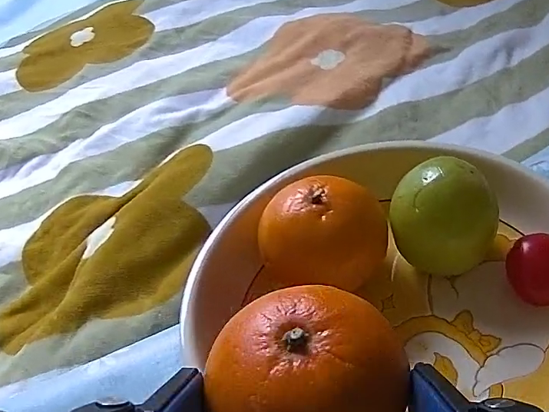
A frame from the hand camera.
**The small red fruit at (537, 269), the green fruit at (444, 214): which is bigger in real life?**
the green fruit

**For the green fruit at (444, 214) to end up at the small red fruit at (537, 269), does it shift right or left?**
right

